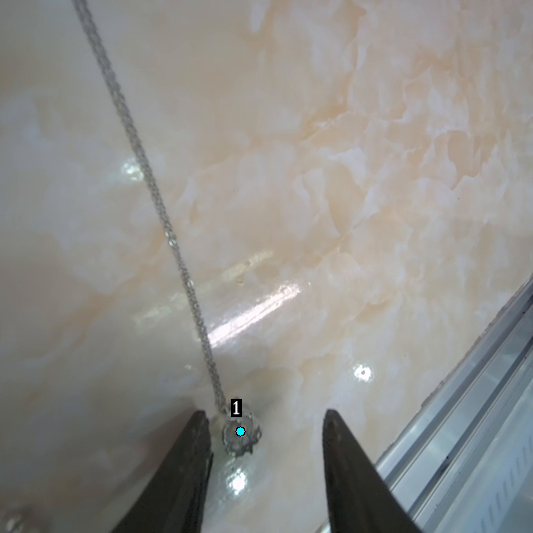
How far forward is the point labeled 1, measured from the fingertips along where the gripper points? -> 0.6 cm
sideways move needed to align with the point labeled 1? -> 0.9 cm to the left
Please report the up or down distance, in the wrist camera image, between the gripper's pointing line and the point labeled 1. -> 1.1 cm down
